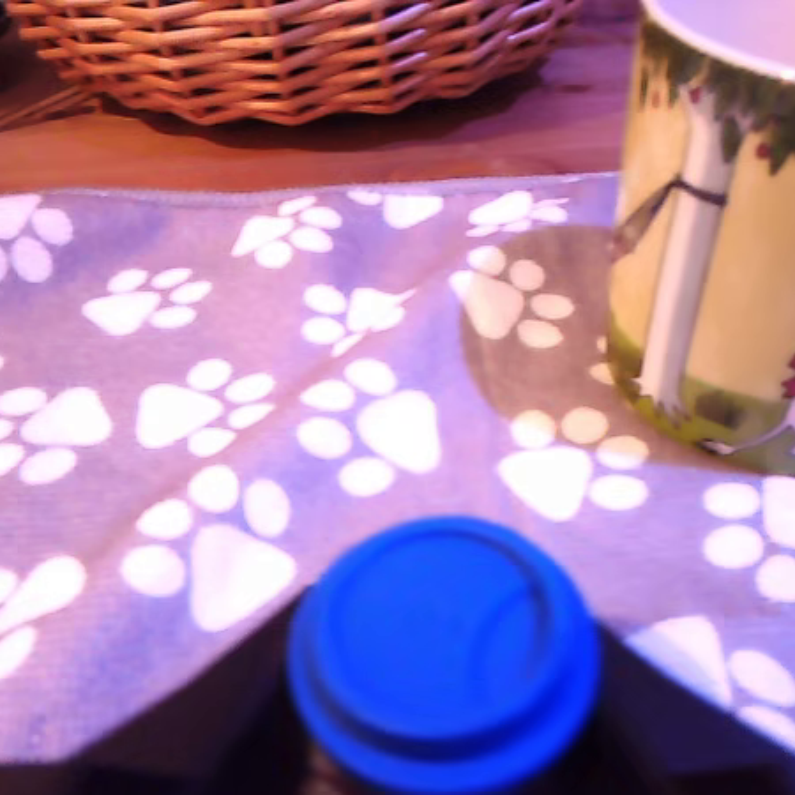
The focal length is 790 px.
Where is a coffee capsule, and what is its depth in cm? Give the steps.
Pixel: (442, 661)
Edge pixels: (343, 765), (550, 557)
Size in pixels = √((550 - 343)² + (765 - 557)²) = 293 px
True size ≈ 3.4 cm
Depth = focal length · true size / size in pixels = 790 · 3.4 / 293 = 9.2 cm
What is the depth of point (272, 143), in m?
0.286
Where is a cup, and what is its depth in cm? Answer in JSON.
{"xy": [794, 228], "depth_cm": 12.5}
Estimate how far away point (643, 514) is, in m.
0.155
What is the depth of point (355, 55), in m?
0.250
